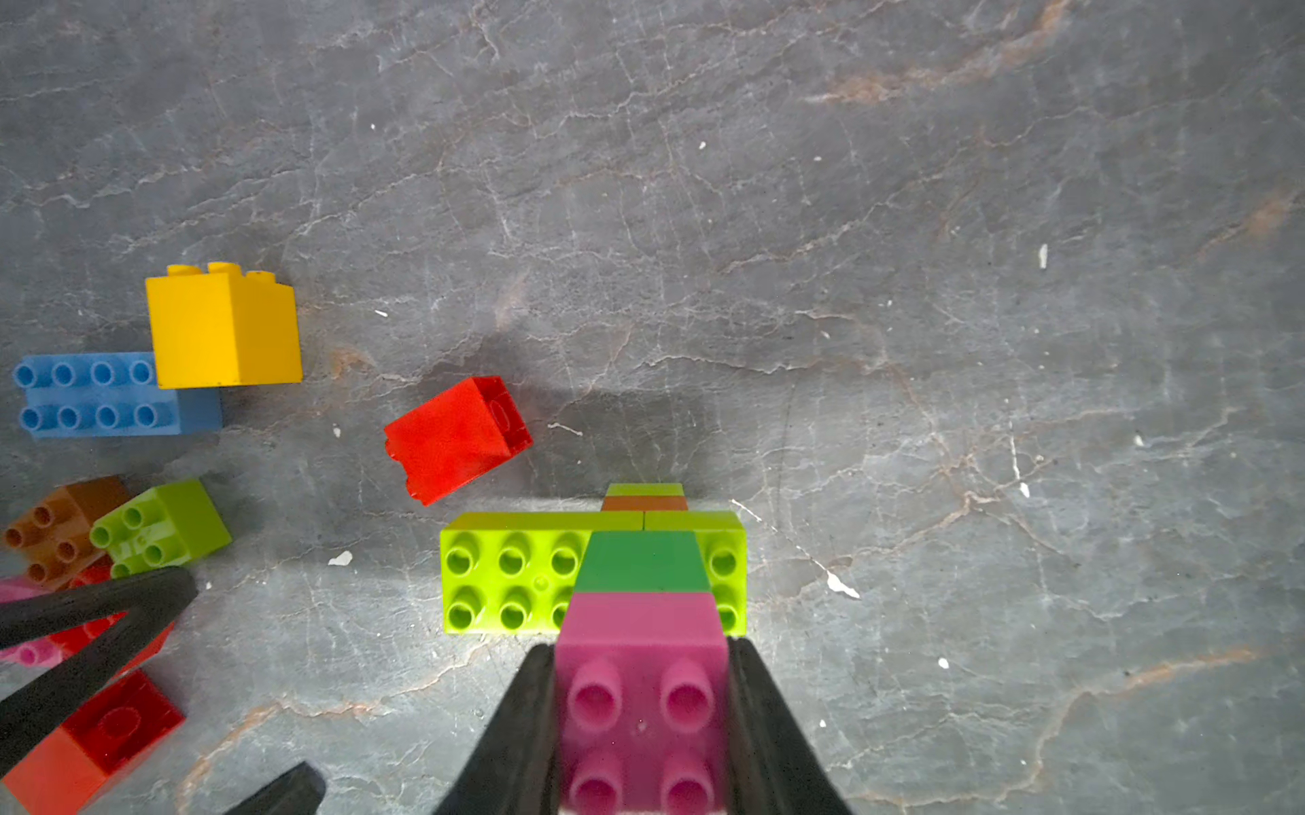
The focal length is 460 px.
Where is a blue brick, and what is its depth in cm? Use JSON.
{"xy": [115, 403], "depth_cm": 18.1}
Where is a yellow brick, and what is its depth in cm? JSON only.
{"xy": [224, 324], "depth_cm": 16.7}
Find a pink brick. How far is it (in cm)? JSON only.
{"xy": [641, 646], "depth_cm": 8.2}
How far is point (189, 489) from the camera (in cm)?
19.9
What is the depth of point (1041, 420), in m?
0.190
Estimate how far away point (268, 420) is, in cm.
20.2
